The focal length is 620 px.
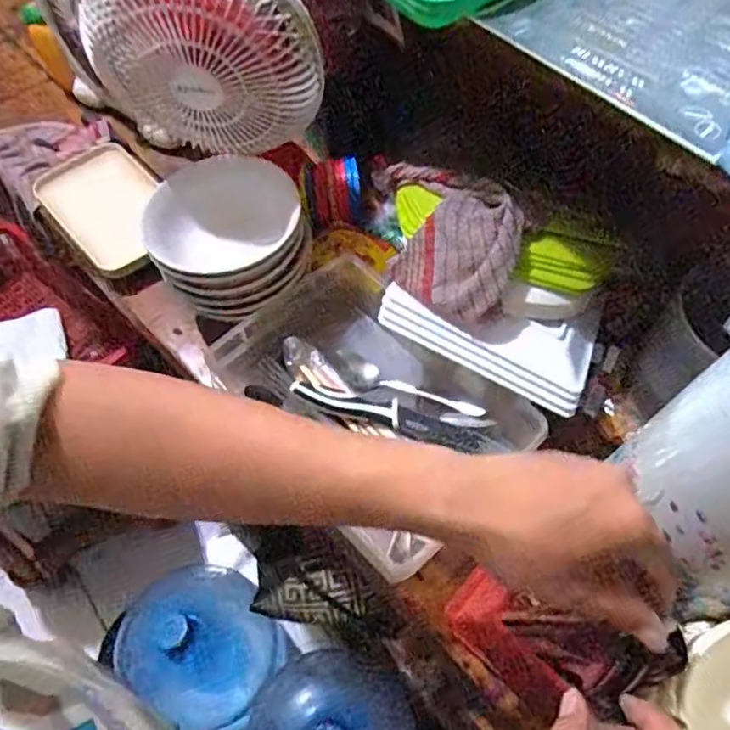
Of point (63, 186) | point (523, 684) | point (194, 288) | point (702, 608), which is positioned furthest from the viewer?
point (63, 186)

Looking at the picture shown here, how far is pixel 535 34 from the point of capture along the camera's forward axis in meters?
0.48

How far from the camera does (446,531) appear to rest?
1.050ft

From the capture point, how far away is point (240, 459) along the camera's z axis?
12.66 inches

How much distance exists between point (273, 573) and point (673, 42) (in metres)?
0.84

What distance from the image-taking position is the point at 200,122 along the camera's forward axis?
61.9 centimetres

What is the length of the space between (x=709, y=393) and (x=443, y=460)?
0.18 m

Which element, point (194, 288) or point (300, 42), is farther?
point (194, 288)

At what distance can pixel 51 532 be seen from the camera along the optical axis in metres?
1.26

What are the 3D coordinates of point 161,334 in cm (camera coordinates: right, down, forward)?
(-22.9, -3.5, 69.8)

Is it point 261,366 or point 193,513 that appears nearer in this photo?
point 193,513

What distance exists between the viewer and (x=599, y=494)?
32.0cm

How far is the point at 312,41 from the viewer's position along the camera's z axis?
53.7 centimetres

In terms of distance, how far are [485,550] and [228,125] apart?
47.0cm

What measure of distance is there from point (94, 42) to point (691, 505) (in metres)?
0.62

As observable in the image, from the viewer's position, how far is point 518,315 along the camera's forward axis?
552 mm

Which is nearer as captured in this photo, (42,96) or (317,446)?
(317,446)

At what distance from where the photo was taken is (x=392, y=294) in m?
0.57

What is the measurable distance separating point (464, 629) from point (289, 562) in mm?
480

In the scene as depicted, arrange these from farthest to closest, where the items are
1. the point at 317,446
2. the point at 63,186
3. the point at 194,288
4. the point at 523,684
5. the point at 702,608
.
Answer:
the point at 63,186, the point at 194,288, the point at 523,684, the point at 702,608, the point at 317,446

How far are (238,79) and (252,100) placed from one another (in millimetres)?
24

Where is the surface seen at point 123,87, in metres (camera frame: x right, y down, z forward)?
(-0.224, -0.257, 0.577)

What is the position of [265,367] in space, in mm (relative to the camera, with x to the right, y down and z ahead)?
(-104, 3, 647)
